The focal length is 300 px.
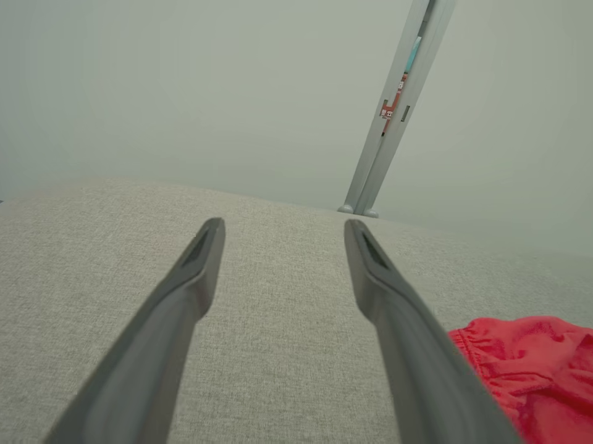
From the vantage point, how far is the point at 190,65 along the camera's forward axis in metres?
0.58

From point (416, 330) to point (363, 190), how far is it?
0.71 metres

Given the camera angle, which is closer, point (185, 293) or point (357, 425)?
point (185, 293)

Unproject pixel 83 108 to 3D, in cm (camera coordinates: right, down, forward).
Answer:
(-46.3, -24.8, 60.8)

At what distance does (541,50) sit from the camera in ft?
1.97

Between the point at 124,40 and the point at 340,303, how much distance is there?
2.081 ft

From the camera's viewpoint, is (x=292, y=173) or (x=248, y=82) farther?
(x=292, y=173)

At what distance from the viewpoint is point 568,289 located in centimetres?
39.6

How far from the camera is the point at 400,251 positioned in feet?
1.24

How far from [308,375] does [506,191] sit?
774mm

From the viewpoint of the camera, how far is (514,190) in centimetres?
76.4

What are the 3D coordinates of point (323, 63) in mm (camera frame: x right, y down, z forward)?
(54, -317, 592)

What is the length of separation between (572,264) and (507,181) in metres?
0.33

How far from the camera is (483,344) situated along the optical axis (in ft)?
0.70

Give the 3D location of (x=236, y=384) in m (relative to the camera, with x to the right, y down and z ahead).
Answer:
(-0.038, 0.105, 0.194)

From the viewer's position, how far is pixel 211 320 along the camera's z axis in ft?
0.75

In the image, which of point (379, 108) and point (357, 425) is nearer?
point (357, 425)

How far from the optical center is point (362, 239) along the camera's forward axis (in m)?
0.10

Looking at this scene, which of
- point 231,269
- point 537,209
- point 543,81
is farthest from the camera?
point 537,209

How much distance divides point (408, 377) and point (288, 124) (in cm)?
63.9

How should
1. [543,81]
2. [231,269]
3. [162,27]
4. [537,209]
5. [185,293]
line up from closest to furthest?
1. [185,293]
2. [231,269]
3. [162,27]
4. [543,81]
5. [537,209]

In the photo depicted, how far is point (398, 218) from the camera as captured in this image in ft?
2.61

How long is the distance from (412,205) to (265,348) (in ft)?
2.15
